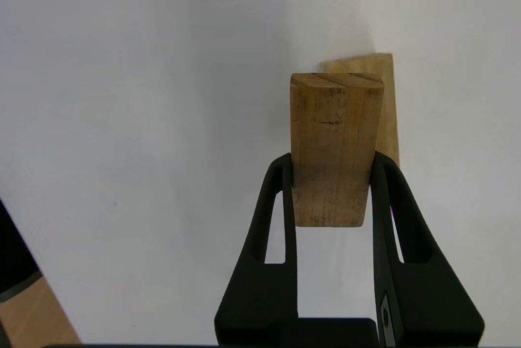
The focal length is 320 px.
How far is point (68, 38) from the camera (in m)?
0.189
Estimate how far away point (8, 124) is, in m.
0.203
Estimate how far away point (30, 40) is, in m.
0.188
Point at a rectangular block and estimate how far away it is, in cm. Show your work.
Pixel: (334, 146)
Edges: (291, 150), (374, 150)
Apparent size = 374 - 291 = 83 px
Physical size ≈ 3.2 cm
Distance from the camera = focal length * physical size / apparent size = 320 * 3.2 / 83 = 12.3 cm
